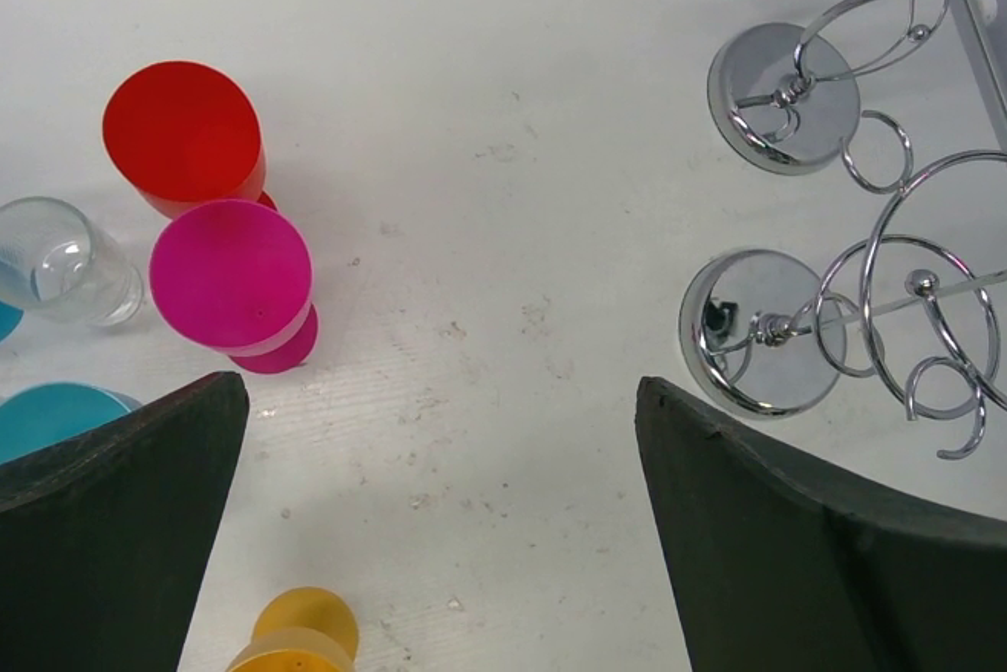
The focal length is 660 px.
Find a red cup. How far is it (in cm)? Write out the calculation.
Position in the image: (182, 132)
Endpoints: (108, 153), (257, 120)
Size in pixels = sqrt((257 - 108)**2 + (153 - 120)**2) = 153 px
Actual size ~ 8.0 cm
Depth = focal length * actual size / size in pixels = 660 * 8.0 / 153 = 34.5 cm
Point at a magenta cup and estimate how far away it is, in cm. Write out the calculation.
Position in the image: (233, 259)
Endpoints: (206, 346), (277, 212)
Size in pixels = sqrt((277 - 206)**2 + (346 - 212)**2) = 152 px
Actual size ~ 8.1 cm
Depth = focal length * actual size / size in pixels = 660 * 8.1 / 152 = 35.2 cm
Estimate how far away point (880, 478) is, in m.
0.569
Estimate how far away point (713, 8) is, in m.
0.631
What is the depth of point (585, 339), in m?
0.549
